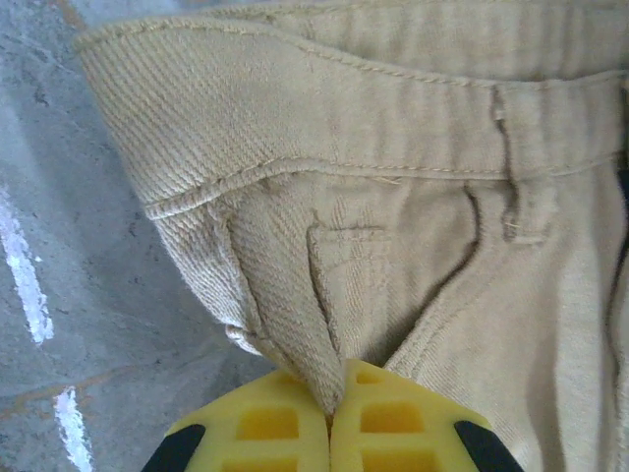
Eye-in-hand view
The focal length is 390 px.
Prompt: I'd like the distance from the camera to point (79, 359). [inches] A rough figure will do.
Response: Roughly 4 inches from the viewpoint.

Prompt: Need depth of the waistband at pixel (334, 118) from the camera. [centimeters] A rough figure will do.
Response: Estimated at 12 centimeters.

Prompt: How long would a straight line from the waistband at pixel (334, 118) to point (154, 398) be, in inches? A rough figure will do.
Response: That's roughly 4 inches.

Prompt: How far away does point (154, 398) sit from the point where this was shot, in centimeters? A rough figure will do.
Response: The camera is 11 centimeters from point (154, 398).

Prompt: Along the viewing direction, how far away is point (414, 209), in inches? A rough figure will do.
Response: Approximately 5 inches.

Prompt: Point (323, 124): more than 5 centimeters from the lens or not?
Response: yes

